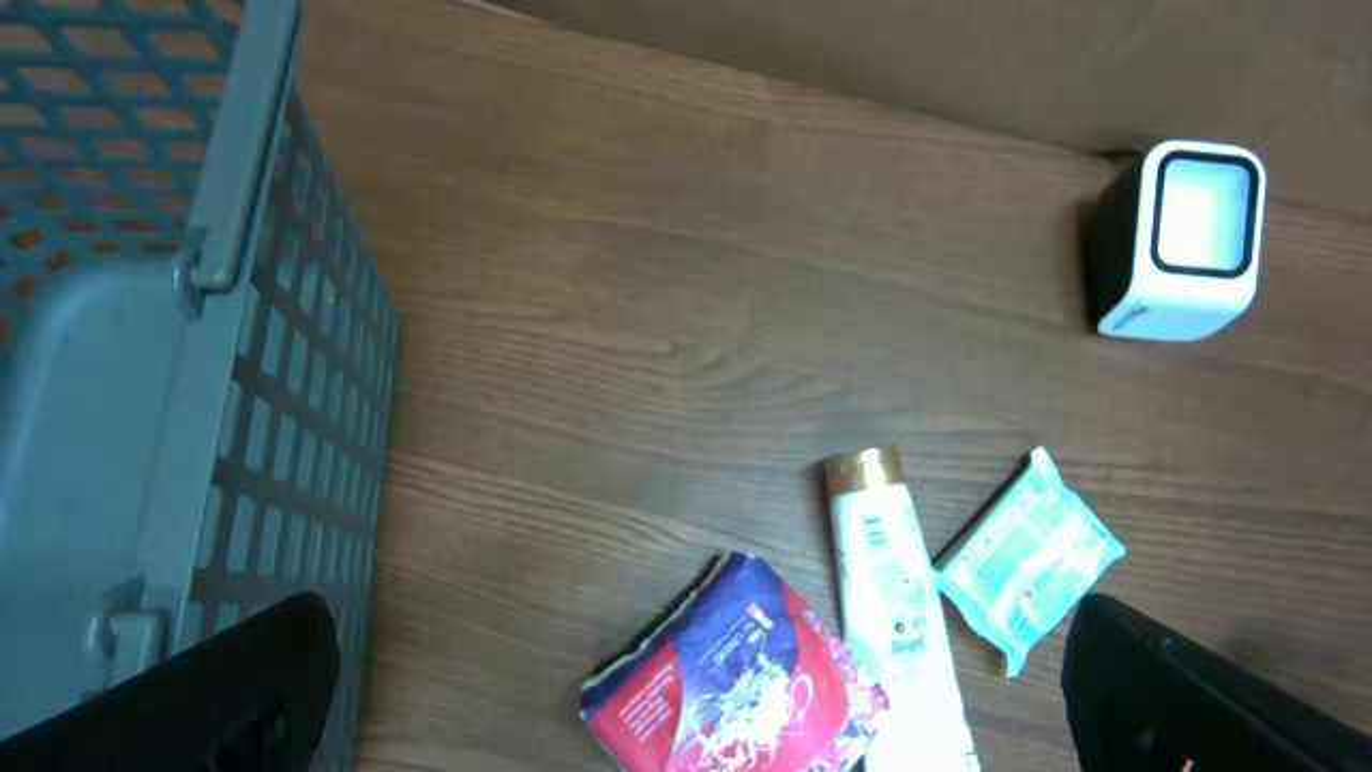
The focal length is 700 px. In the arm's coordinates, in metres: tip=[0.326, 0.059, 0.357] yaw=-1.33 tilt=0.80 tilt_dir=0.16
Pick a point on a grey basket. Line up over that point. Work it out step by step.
Grey basket: at (198, 314)
Where the gripper would land: (634, 632)
Error right in the image ~ -0.135 m
Error up in the image ~ 0.085 m
Image right, in the arm's axes = (cos(yaw), sin(yaw)) = (cos(-1.33), sin(-1.33)) = (0.238, -0.971)
Image up, in the arm's axes = (-sin(yaw), cos(yaw)) = (0.971, 0.238)
Move = error right * image right + error up * image up = -0.135 * (0.238, -0.971) + 0.085 * (0.971, 0.238) = (0.050, 0.151) m
Goal = tip + move = (0.326, 0.059) + (0.050, 0.151) = (0.376, 0.210) m
Length of the move = sqrt(0.050**2 + 0.151**2) = 0.159 m
Lined up already (within 0.02 m)? 0.159 >= 0.02, so no
